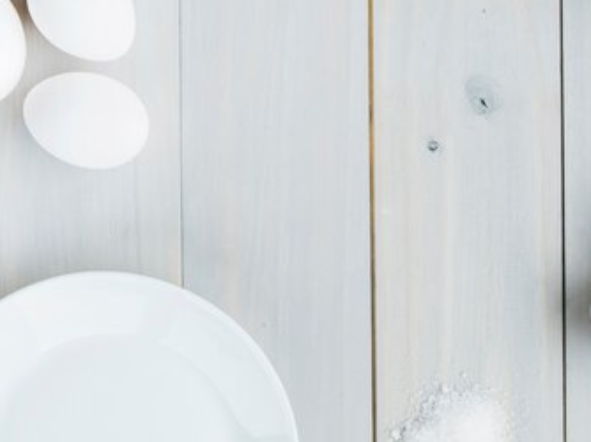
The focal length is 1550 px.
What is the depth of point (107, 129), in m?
0.689
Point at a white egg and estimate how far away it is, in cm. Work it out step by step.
Position in the image: (87, 119)
Opposite edges: (25, 103), (147, 137)
Size in pixels = sqrt((147 - 25)^2 + (137 - 103)^2) = 127 px
Physical size: about 5.7 cm
Distance = focal length * physical size / size in pixels = 1550 * 5.7 / 127 = 69.6 cm
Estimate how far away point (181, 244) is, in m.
0.730
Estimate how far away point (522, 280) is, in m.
0.737
